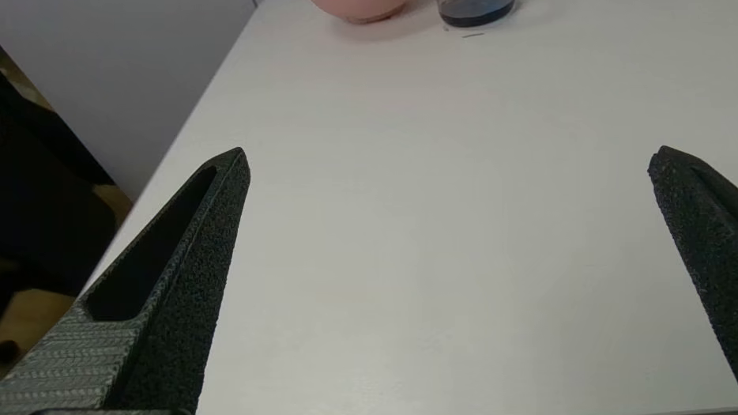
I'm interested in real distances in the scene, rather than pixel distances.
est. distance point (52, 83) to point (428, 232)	803 mm
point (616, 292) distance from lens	234 mm
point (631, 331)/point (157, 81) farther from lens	point (157, 81)
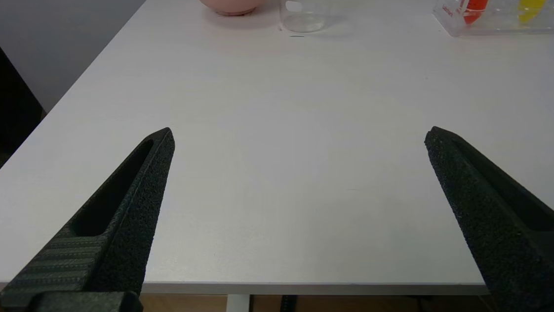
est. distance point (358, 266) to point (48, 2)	818 mm
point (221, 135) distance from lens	309 mm
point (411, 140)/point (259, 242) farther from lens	point (411, 140)
